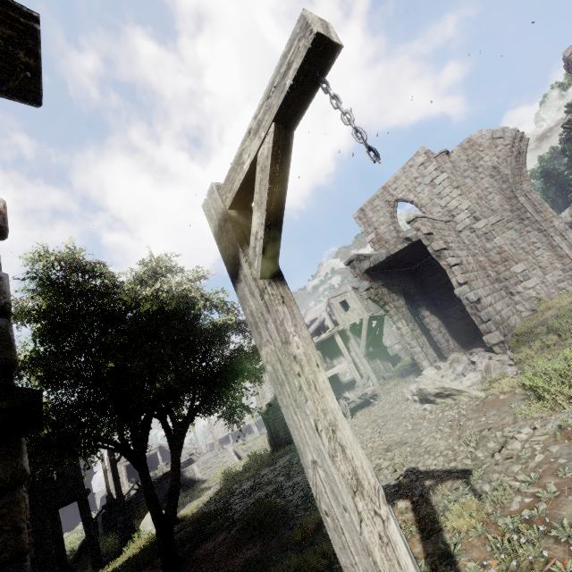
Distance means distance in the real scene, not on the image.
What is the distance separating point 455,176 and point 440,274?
5533mm

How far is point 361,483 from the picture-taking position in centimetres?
164

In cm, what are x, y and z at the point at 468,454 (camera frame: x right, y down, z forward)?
(384, 354, 600)

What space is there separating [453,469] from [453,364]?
238 inches

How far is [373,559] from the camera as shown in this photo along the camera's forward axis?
146 cm

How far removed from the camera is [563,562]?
3.19 metres

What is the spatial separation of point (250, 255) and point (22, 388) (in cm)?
163

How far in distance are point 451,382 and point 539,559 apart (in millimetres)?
6046

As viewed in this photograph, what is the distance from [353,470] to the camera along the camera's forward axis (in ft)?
5.43

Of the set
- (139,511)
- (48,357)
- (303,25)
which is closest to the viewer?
(303,25)

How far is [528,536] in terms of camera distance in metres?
3.60

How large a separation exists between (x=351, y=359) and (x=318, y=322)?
12.6ft

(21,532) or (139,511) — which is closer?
(21,532)

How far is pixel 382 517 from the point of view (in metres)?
1.60

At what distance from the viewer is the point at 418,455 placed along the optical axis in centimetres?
719

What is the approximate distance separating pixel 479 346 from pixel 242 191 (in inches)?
606

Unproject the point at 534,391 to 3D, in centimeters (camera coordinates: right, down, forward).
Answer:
(589, 249, 679)

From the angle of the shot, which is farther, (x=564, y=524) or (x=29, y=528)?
(x=564, y=524)

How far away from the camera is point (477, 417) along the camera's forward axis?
7.34m

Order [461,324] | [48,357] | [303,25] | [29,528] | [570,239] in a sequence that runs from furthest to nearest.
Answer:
[461,324] → [570,239] → [48,357] → [29,528] → [303,25]

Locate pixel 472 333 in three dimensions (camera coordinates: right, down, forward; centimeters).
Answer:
(1030, 264, 1580)

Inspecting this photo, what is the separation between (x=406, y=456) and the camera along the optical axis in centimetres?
746

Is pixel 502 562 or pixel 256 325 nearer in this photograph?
pixel 256 325
